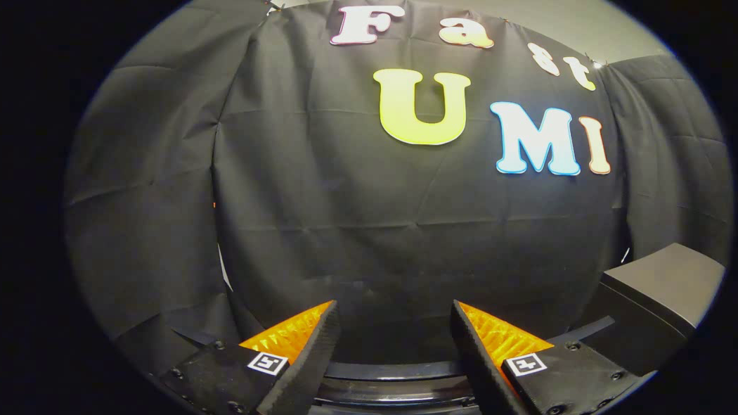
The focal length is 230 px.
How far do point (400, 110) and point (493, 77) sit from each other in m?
0.411

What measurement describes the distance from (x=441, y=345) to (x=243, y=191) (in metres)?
0.900

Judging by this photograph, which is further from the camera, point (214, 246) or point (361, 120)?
point (361, 120)

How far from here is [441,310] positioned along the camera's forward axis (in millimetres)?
682

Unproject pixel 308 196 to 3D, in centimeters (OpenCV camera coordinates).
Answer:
(-17.2, -3.6, 63.3)

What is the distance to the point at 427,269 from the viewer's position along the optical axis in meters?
0.674

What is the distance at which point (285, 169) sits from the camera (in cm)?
60.8

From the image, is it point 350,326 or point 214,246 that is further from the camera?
point 350,326

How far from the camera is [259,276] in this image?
59.9 centimetres

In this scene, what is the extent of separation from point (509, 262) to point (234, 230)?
2.854ft

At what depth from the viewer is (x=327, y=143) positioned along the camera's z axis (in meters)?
0.634

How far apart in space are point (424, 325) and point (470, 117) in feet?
2.712

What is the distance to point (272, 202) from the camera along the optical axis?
1.980 feet

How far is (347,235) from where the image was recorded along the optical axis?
0.661 metres

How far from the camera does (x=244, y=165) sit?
0.566 meters

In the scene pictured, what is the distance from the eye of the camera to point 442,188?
660 mm

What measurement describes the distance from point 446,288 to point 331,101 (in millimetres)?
768

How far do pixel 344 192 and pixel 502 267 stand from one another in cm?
58.9

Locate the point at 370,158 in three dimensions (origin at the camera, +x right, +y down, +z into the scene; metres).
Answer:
(0.001, -0.163, 0.655)

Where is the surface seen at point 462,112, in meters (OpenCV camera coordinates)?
(0.291, -0.360, 0.648)
